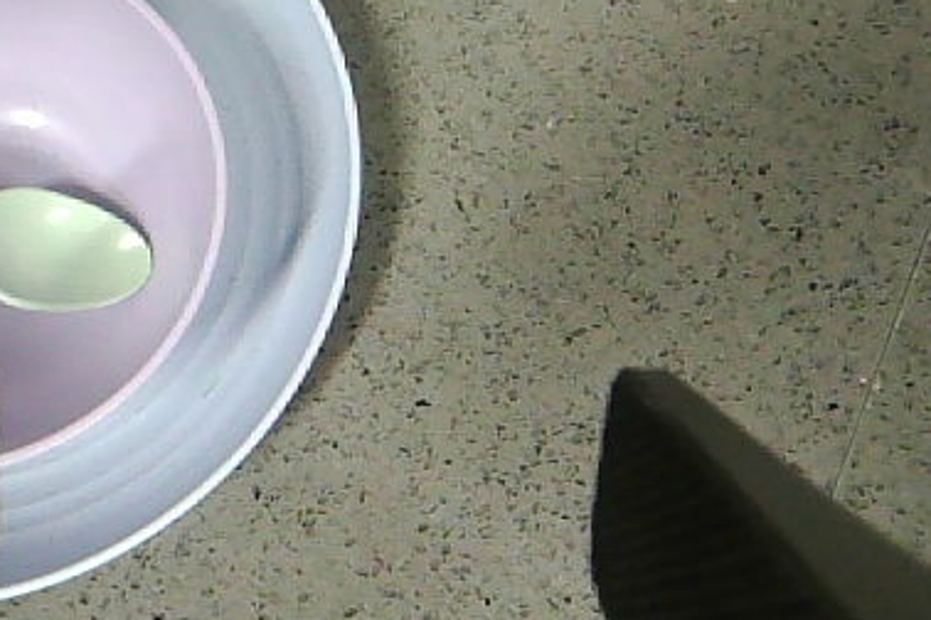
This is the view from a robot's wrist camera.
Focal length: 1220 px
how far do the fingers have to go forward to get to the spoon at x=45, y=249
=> 20.2 cm from the fingertips.
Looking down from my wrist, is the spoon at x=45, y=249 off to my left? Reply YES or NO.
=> YES
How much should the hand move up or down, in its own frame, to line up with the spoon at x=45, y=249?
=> Shift 7.6 cm down.
